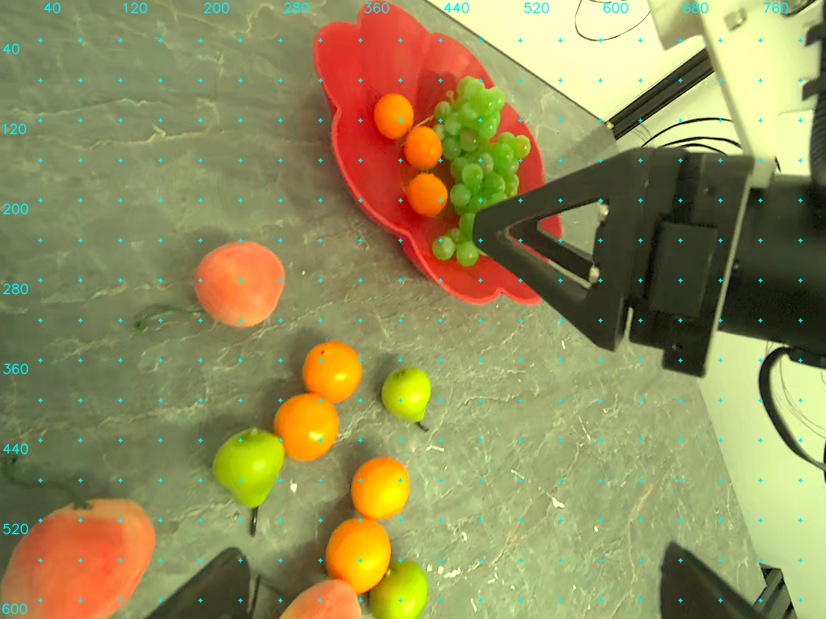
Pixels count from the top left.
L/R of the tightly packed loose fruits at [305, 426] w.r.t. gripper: left
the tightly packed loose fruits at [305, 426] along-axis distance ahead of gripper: 119 millimetres
